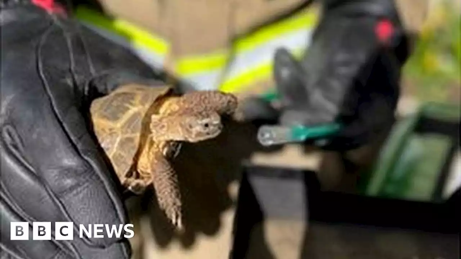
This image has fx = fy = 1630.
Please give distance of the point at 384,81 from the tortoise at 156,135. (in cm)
About 23.2 centimetres apart.

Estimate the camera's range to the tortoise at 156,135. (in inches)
Maybe 37.3 inches.

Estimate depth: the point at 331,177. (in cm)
Approximately 112.5 centimetres.

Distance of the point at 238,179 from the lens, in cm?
Around 100.0 centimetres.

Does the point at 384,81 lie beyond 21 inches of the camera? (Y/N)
Y

